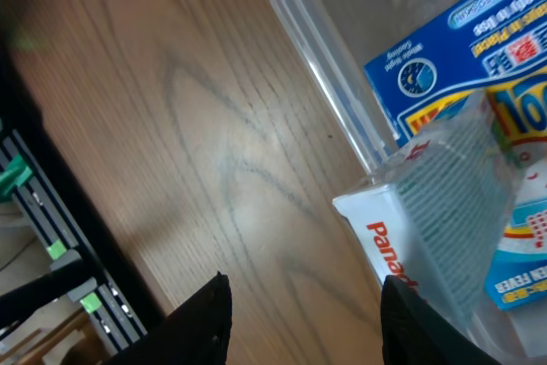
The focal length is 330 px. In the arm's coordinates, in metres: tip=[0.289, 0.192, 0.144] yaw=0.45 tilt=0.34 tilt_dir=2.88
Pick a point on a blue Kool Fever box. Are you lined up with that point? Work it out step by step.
Blue Kool Fever box: at (510, 49)
Going straight down, the gripper lands at: (362, 186)
Error right in the picture ≈ 0.077 m
Error up in the picture ≈ 0.086 m
Picture right, in the arm's axes = (cos(yaw), sin(yaw)) = (cos(0.45), sin(0.45)) = (0.900, 0.435)
Picture up, in the arm's axes = (-sin(yaw), cos(yaw)) = (-0.435, 0.900)
Move = error right × picture right + error up × picture up = 0.077 × (0.900, 0.435) + 0.086 × (-0.435, 0.900) = (0.032, 0.111) m
New position = tip + move = (0.289, 0.192) + (0.032, 0.111) = (0.321, 0.303) m
Distance to move = √(0.032² + 0.111²) = 0.116 m
Lined up (within 0.02 m)? 0.116 ≥ 0.02, so no
